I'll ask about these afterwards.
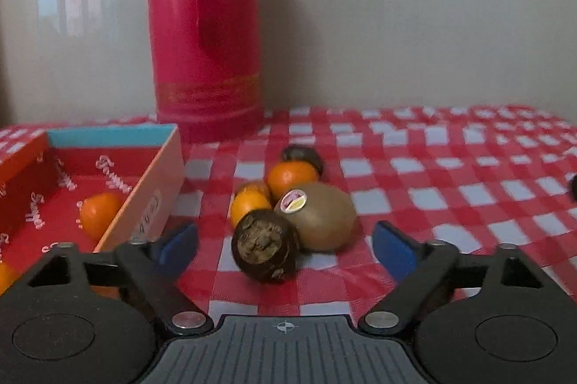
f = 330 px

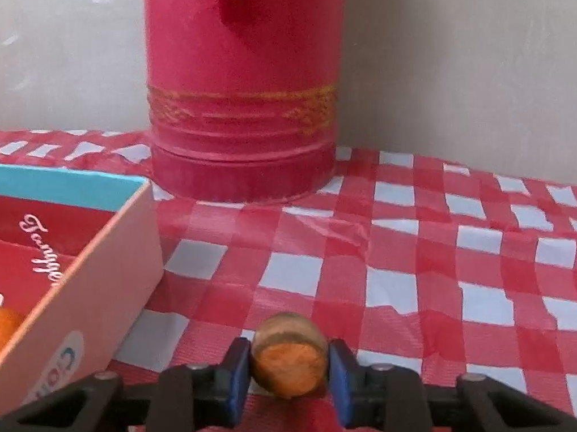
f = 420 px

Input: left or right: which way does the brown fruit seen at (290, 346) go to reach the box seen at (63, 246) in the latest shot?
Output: left
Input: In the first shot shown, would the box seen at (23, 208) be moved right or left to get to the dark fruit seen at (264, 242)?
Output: right
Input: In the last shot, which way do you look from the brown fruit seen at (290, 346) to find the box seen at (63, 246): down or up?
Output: up
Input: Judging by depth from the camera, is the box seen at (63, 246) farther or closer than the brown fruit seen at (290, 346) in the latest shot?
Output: farther
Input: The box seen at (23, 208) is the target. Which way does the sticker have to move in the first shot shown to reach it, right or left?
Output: left
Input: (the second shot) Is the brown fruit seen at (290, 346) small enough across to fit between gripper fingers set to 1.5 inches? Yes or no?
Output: yes
